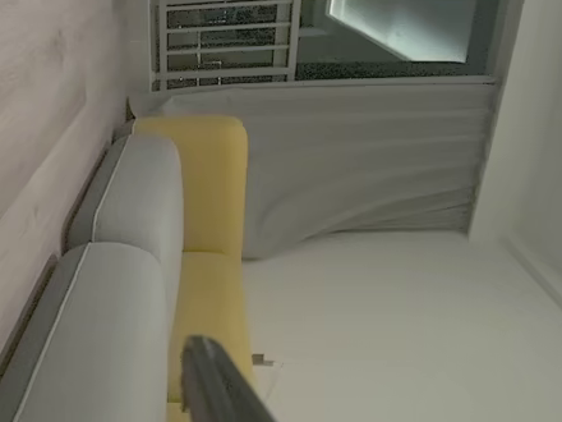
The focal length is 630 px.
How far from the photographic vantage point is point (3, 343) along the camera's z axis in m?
1.37

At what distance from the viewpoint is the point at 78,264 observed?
1.75m

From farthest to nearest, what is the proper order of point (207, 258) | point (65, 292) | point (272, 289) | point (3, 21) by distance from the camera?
point (272, 289) > point (207, 258) > point (65, 292) > point (3, 21)

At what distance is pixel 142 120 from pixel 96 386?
2133 mm

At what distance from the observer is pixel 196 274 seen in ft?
9.95

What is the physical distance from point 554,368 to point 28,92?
2691 mm

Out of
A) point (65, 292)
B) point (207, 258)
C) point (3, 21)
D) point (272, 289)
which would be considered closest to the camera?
point (3, 21)

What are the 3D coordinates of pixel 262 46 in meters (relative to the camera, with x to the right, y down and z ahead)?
(-0.136, -1.022, 4.161)

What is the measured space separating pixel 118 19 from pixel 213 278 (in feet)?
4.87

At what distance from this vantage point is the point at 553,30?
4133 millimetres

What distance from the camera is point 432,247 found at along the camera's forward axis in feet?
14.30

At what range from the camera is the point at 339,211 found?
4.17 meters

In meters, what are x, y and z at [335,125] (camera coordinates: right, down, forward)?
(0.289, -0.500, 4.059)

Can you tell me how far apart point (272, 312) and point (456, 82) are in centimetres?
179.0

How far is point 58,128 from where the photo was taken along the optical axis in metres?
2.00

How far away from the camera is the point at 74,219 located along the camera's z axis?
81.48 inches

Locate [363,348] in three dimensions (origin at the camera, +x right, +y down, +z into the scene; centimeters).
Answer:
(37.9, 65.9, 319.7)

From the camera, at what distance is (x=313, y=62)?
13.990 feet

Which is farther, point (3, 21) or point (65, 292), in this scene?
point (65, 292)

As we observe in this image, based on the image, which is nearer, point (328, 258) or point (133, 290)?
point (133, 290)

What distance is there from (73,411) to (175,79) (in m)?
3.21

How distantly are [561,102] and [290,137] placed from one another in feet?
5.04
